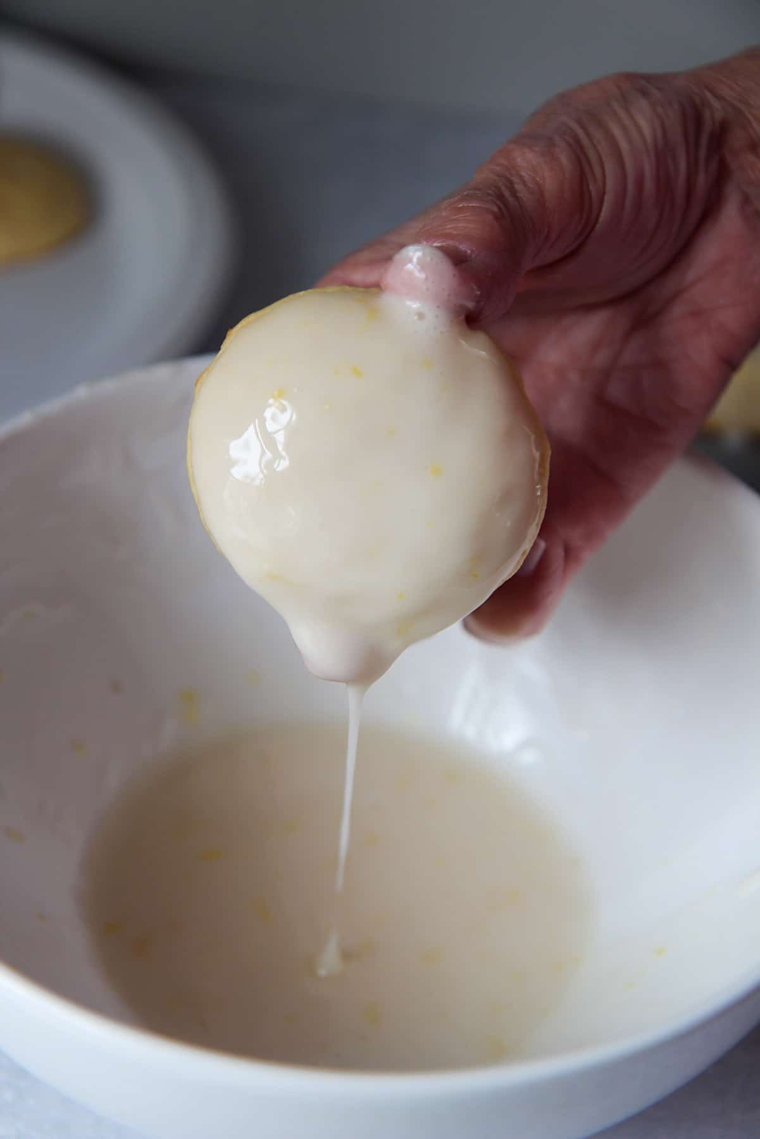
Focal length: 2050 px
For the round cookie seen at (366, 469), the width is 6.5cm.
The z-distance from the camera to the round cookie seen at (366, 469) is 36.1cm.
